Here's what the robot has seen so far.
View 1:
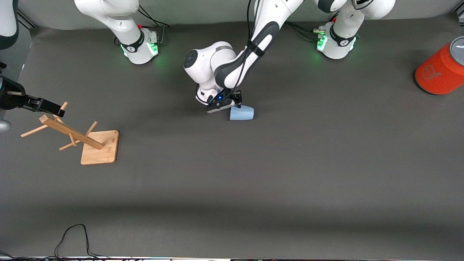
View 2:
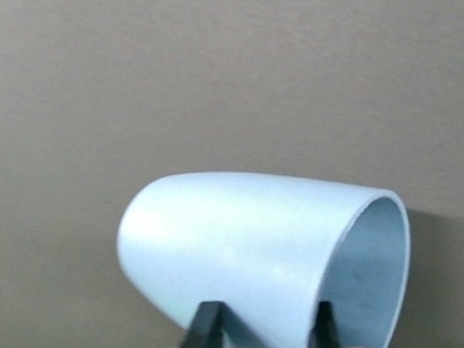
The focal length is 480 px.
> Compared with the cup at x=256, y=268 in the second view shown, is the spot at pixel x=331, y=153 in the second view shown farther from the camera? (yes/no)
yes
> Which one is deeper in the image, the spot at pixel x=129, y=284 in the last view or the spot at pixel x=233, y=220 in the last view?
the spot at pixel x=129, y=284 in the last view
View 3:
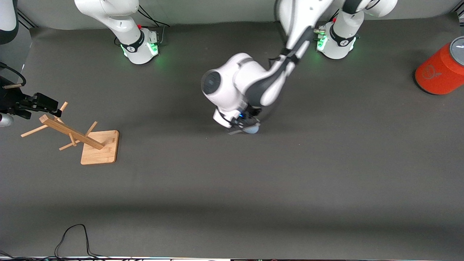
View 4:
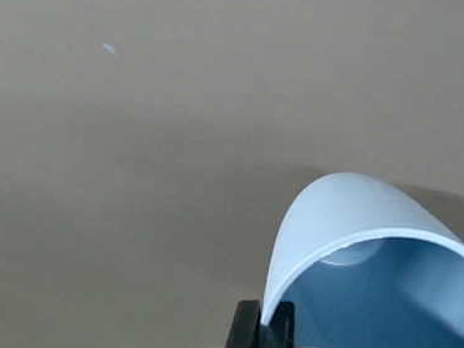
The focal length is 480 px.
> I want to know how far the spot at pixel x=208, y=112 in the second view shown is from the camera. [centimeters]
24.6 cm
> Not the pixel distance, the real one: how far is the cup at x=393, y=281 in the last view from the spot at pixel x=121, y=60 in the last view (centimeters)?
23.8 cm
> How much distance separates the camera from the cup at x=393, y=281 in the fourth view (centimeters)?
21.7 cm
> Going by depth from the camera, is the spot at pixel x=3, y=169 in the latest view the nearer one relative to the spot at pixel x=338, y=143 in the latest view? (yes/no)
no
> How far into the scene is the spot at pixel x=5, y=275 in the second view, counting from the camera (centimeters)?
33.1 cm
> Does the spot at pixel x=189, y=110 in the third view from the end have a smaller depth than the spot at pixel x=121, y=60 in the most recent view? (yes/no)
yes
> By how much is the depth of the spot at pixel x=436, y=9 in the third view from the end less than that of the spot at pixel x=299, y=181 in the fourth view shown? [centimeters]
11.8 cm
